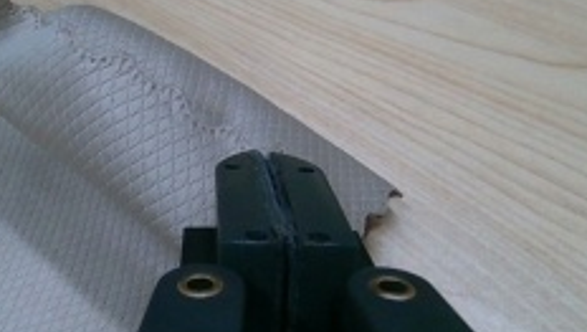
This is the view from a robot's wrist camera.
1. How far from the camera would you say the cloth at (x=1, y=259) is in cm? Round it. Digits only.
15
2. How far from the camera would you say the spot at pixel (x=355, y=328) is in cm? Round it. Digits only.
7
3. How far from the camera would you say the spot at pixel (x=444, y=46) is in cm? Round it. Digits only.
20
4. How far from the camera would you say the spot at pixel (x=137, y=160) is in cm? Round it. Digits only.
11
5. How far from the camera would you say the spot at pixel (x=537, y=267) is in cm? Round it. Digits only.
15
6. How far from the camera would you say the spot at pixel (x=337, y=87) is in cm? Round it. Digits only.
19
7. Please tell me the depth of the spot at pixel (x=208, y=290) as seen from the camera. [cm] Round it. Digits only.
7
